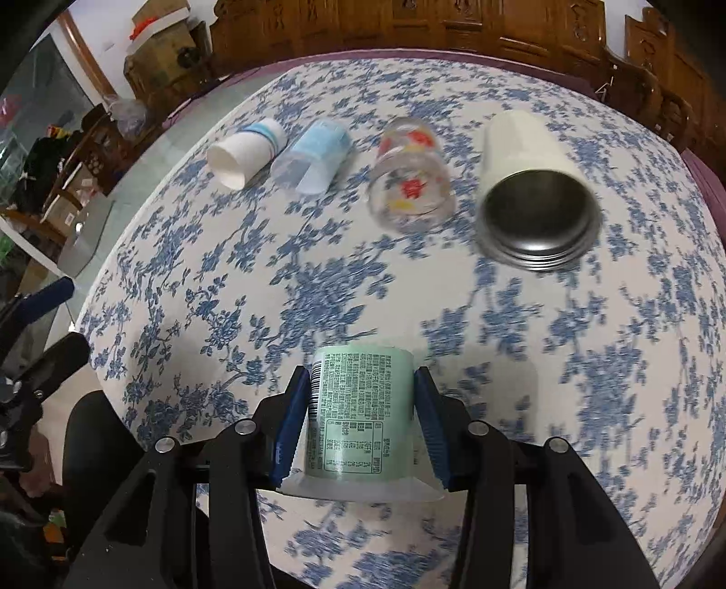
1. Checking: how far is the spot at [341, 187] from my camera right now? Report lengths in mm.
259 millimeters
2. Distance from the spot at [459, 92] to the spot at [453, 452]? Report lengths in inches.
18.6 inches
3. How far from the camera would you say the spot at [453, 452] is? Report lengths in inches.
2.7 inches
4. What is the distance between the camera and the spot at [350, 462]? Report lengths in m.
0.089 meters
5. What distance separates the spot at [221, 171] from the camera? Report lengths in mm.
288 millimeters
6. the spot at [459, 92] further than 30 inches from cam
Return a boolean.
false
